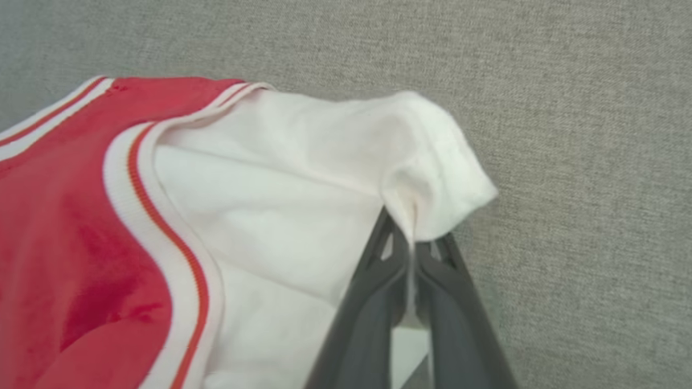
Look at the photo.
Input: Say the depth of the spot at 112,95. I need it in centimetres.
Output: I'd estimate 20.2 centimetres.
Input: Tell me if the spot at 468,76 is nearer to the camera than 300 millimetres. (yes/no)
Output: Yes
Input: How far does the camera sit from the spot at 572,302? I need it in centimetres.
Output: It's roughly 13.0 centimetres from the lens.
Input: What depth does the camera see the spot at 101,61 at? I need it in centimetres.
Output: Looks like 22.1 centimetres.
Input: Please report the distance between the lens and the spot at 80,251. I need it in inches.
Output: Around 6.4 inches.
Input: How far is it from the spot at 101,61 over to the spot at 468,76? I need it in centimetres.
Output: Around 19.2 centimetres, point to point.
